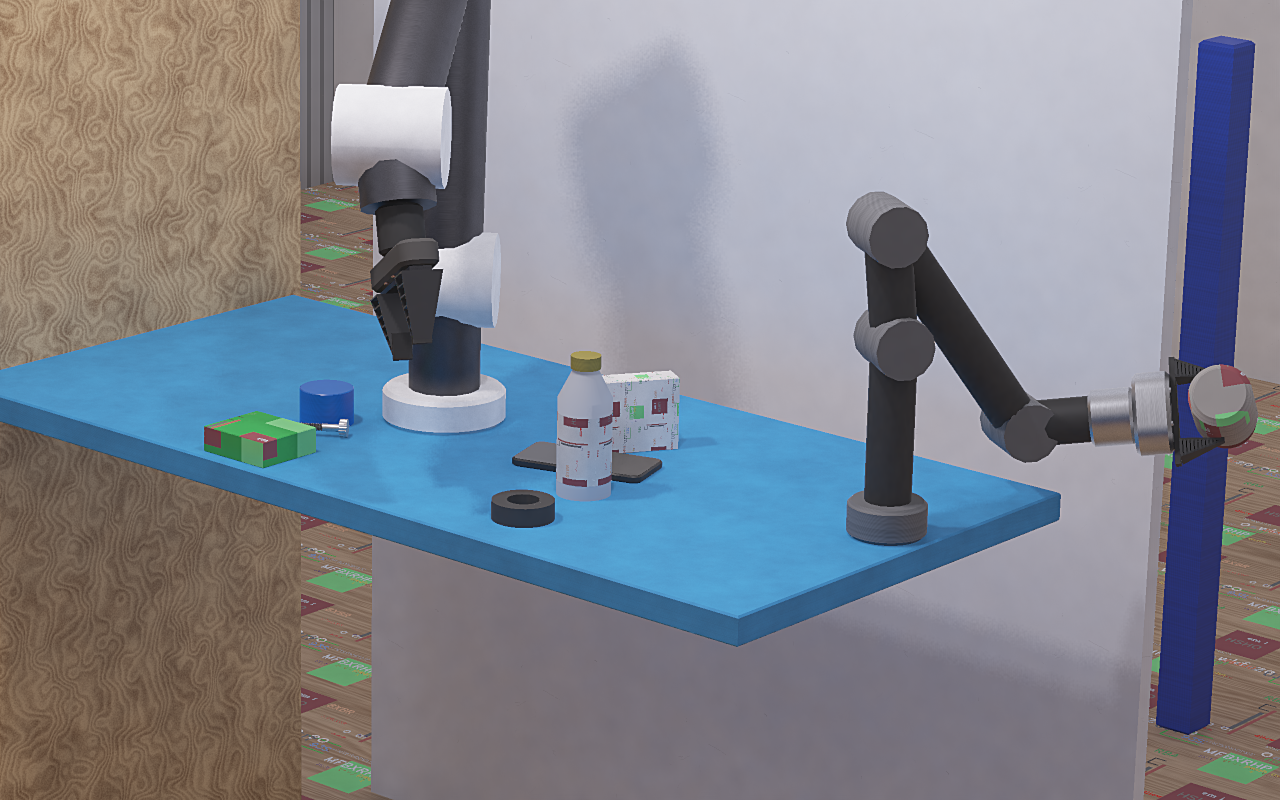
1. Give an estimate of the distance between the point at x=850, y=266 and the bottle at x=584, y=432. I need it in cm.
51 centimetres
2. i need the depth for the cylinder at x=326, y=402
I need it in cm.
410 centimetres
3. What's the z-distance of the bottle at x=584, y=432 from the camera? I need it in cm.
388 centimetres
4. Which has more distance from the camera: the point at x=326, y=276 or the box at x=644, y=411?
the point at x=326, y=276
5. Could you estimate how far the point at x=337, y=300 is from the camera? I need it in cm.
717 centimetres
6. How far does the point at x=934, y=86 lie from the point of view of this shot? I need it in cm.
416 centimetres
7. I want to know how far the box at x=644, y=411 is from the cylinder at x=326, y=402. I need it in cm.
33 centimetres
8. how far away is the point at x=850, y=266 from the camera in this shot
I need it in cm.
428 centimetres
